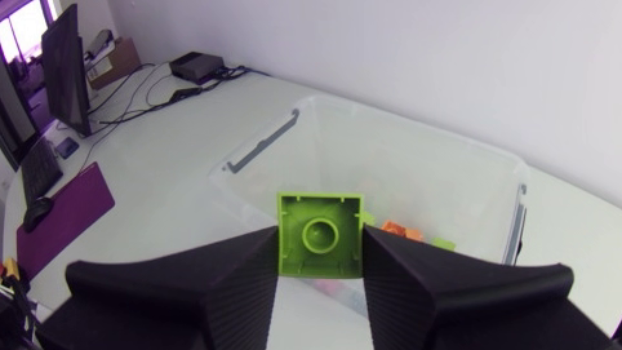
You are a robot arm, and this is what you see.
Depth reading at the lime green brick at x=319, y=234 (meters)? Use a full sentence.
Answer: Relative to the camera, the lime green brick at x=319, y=234 sits at a depth of 0.108 m.
Depth reading at the container at x=426, y=151 (meters)? Use a full sentence.
Answer: Relative to the camera, the container at x=426, y=151 sits at a depth of 0.307 m.
Depth reading at the spot at pixel x=445, y=67 (meters)? Use a full sentence.
Answer: Relative to the camera, the spot at pixel x=445, y=67 sits at a depth of 0.486 m.
Depth reading at the spot at pixel x=118, y=159 (meters)? Use a full sentence.
Answer: Relative to the camera, the spot at pixel x=118, y=159 sits at a depth of 0.654 m.
Depth reading at the spot at pixel x=116, y=298 (meters)? Use a full sentence.
Answer: Relative to the camera, the spot at pixel x=116, y=298 sits at a depth of 0.040 m.
